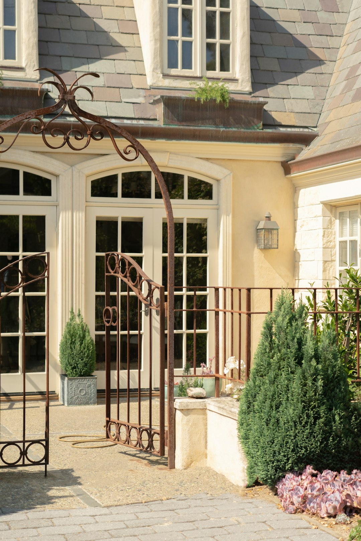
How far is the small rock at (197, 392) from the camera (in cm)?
574.6
